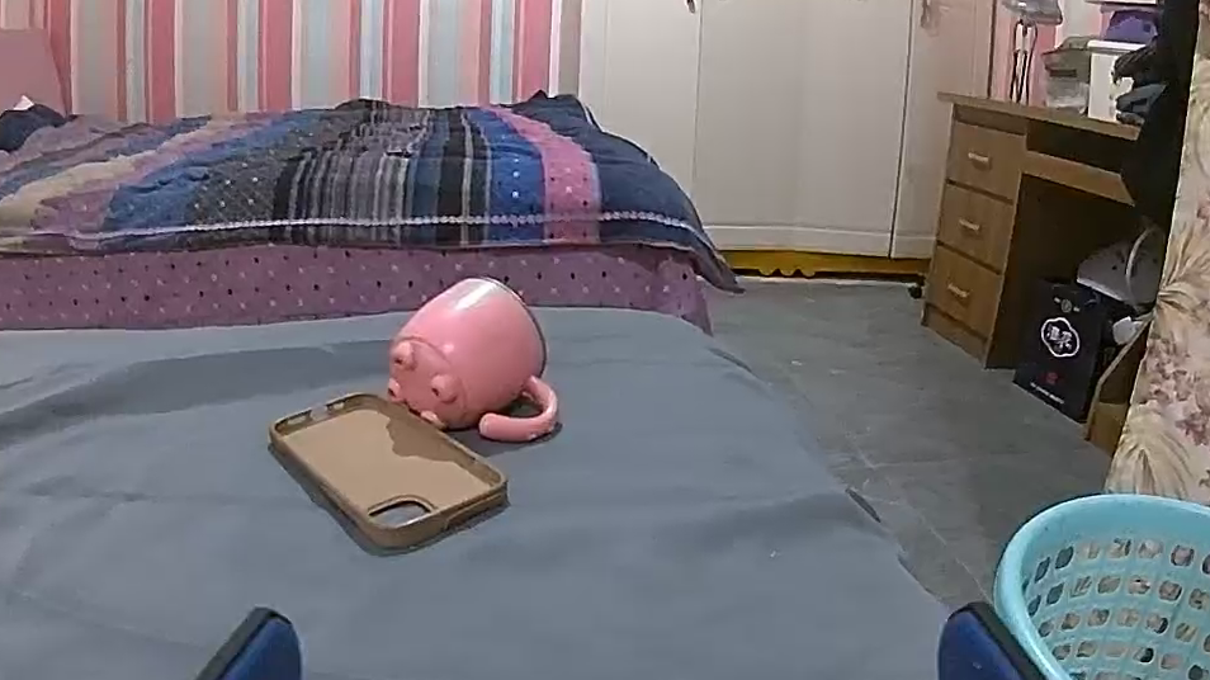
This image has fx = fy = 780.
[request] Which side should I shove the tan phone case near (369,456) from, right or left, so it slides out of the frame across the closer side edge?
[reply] Right
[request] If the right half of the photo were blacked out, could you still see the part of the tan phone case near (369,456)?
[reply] Yes
